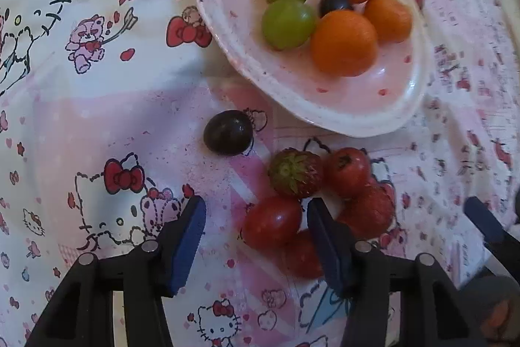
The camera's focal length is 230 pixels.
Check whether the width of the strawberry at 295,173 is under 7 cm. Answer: yes
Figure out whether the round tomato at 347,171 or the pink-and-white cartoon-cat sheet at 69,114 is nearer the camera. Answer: the pink-and-white cartoon-cat sheet
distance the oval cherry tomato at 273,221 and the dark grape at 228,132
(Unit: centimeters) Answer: ~5 cm
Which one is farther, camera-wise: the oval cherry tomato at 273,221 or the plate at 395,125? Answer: the plate
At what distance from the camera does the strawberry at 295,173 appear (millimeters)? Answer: ~116 mm
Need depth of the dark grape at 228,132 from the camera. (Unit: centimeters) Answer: ~11 cm
